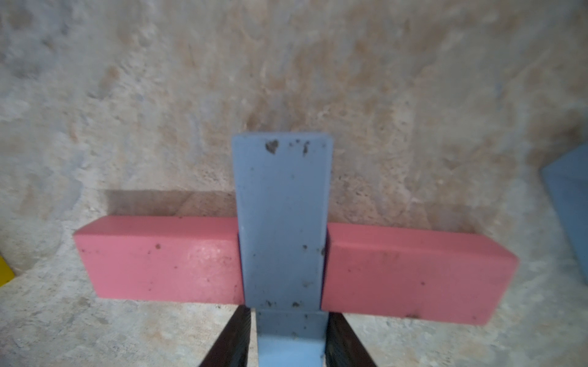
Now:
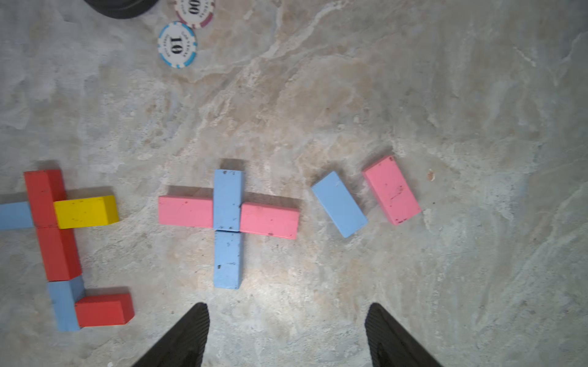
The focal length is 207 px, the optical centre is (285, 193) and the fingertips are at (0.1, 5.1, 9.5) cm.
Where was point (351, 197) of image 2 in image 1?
out of view
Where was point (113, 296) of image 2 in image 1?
out of view
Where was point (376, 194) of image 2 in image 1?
out of view
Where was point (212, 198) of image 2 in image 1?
[234, 223]
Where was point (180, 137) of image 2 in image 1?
[96, 29]
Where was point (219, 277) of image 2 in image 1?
out of view
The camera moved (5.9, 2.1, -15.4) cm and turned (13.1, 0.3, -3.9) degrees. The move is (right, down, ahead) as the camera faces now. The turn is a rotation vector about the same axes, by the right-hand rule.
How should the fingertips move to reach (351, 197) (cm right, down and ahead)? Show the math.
Match in image 1: out of view, so can't triangulate
Depth by eye ≈ 20.7 cm
Right of the camera = (x - centre x) · depth / focal length = (351 - 285) · 20.7 / 207 = 6.6 cm
Down from the camera = (y - centre y) · depth / focal length = (197 - 193) · 20.7 / 207 = 0.4 cm
From the fingertips = (right, down, depth) - fingertips = (6.6, 0.4, 20.7) - (0.1, 5.1, 9.5) = (6.5, -4.7, 11.2) cm
If I closed now, would that point be between the fingertips? no
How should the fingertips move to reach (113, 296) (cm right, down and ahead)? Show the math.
Match in image 1: out of view, so can't triangulate
Depth by eye ≈ 25.1 cm
Right of the camera ≈ -21.0 cm
Down from the camera ≈ 11.7 cm
From the fingertips = (right, down, depth) - fingertips = (-21.0, 11.7, 25.1) - (0.1, 5.1, 9.5) = (-21.1, 6.6, 15.6) cm
If I closed now, would that point be between the fingertips? no
